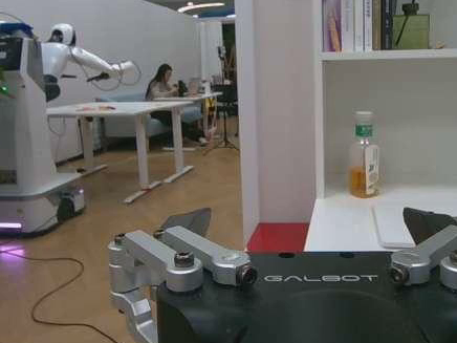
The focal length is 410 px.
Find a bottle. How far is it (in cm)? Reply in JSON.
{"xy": [363, 170], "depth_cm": 97.3}
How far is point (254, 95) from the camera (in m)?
1.224
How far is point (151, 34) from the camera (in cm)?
667.1
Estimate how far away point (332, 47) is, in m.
0.993
